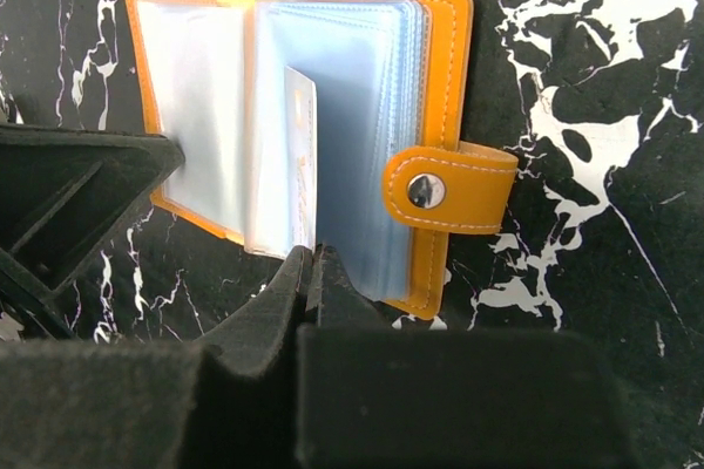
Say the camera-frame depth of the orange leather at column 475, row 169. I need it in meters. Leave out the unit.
0.129
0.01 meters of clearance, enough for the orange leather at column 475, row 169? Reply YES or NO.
NO
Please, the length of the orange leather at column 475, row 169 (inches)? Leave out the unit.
1.3
